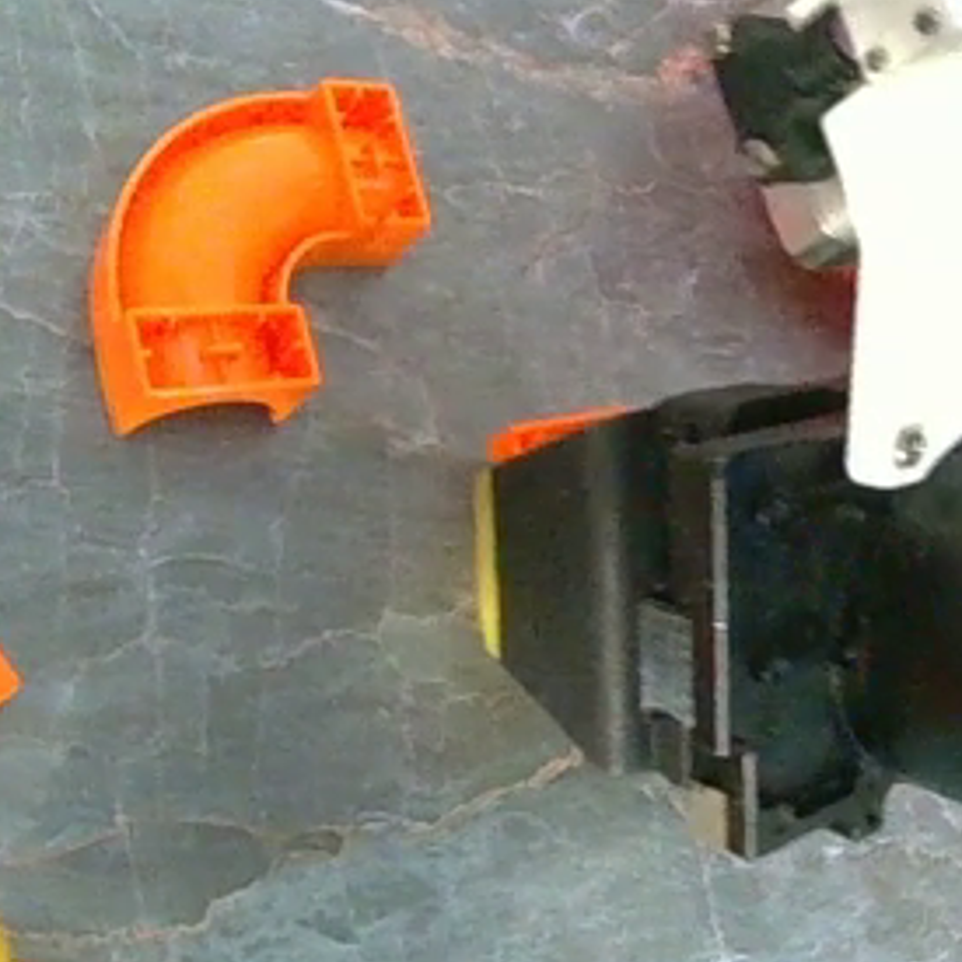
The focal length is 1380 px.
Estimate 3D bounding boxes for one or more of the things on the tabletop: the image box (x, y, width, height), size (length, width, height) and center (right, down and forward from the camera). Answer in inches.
1. orange curved toy block: [91, 80, 339, 354], [3.4, 1.8, 0.7], [-1.7, -1.7, 10.3] in

